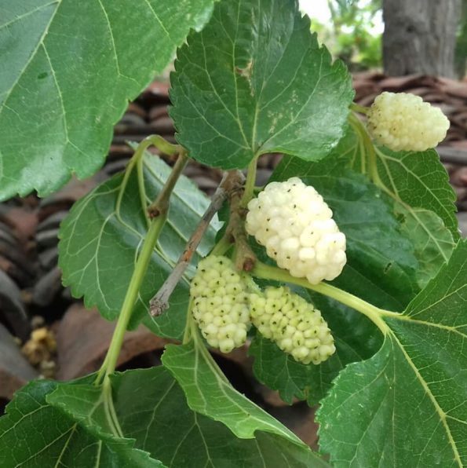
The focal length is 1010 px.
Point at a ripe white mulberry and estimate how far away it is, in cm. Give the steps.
Pixel: (297, 230)
Edges: (263, 191), (337, 276)
Size in pixels = sqrt((337 - 263)**2 + (276 - 191)**2) = 113 px
Physical size ~ 2.2 cm
Distance = focal length * physical size / size in pixels = 1010 * 2.2 / 113 = 19.7 cm
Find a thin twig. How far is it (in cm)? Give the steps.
Pixel: (193, 243)
Edges: (152, 315), (237, 170)
Size in pixels = sqrt((237 - 152)**2 + (315 - 170)**2) = 168 px
Physical size ~ 3.6 cm
Distance = focal length * physical size / size in pixels = 1010 * 3.6 / 168 = 21.6 cm
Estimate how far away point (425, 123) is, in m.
0.23
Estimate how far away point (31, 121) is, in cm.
17.4
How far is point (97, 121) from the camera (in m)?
0.17
